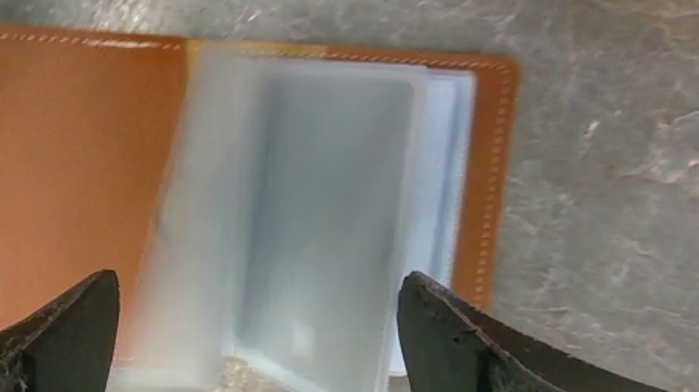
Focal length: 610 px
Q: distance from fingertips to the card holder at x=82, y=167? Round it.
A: Roughly 7 cm
